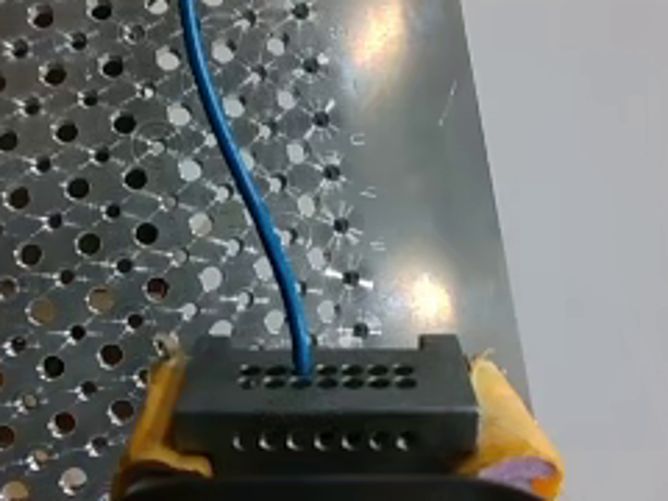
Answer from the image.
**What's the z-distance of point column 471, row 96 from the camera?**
Somewhere near 32.3 centimeters.

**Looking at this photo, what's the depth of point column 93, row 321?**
About 29.0 centimeters.

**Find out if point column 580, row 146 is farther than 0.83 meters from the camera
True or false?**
false

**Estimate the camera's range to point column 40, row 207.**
28.8 centimeters from the camera.

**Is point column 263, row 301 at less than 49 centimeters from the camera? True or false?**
true

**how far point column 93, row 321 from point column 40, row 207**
Roughly 4.3 centimeters.

